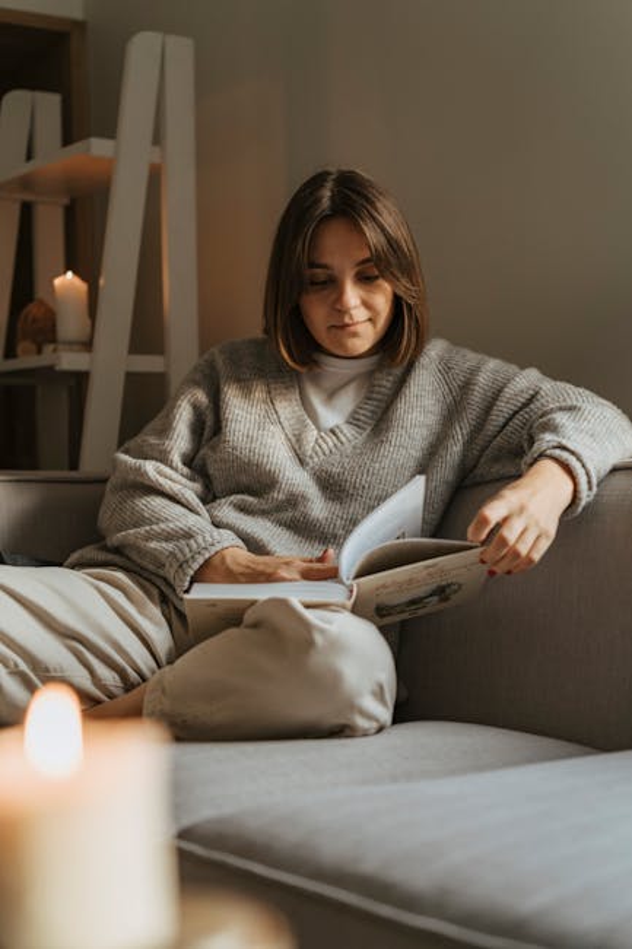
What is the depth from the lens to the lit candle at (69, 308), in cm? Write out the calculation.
Edges: (69, 270), (75, 345)
Physical size parallel to the image plane ≈ 15.0 cm
Apparent size = √((75 − 69)² + (345 − 270)²) = 75 px
Focal length ≈ 1360 px
Depth = focal length × physical size / apparent size = 1360 × 15.0 / 75 = 272.0 cm
